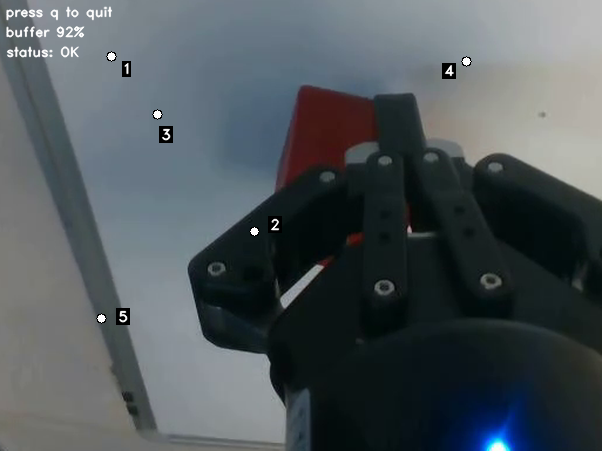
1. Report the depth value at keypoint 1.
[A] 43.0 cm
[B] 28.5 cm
B
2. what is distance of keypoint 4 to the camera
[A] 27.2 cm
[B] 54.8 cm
A
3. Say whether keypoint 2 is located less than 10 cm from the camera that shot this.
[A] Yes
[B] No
B
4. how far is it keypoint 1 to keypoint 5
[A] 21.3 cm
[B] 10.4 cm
A
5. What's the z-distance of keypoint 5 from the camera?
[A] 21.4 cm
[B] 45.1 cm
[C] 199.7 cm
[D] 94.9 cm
B
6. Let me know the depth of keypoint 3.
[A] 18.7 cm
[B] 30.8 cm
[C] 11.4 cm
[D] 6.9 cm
B
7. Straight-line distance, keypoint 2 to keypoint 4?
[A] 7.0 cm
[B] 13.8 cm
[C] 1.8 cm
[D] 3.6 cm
B
